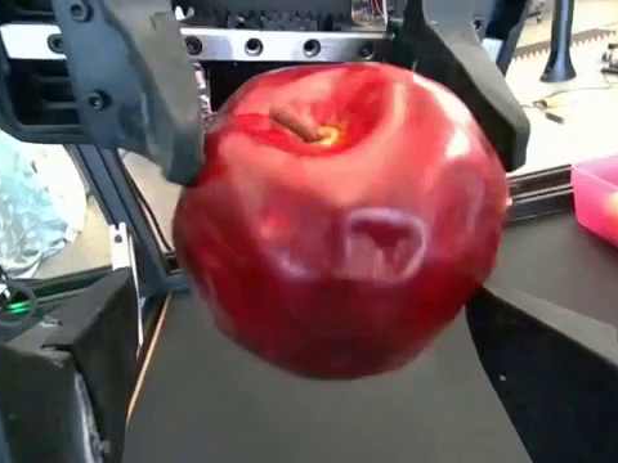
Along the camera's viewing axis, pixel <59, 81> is 131 millimeters out.
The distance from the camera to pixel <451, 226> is 79 millimeters.
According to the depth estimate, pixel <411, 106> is 85 millimeters from the camera.
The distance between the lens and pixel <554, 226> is 497 millimeters.
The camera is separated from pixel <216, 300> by 89 millimeters.
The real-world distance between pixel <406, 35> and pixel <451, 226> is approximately 90 millimeters.
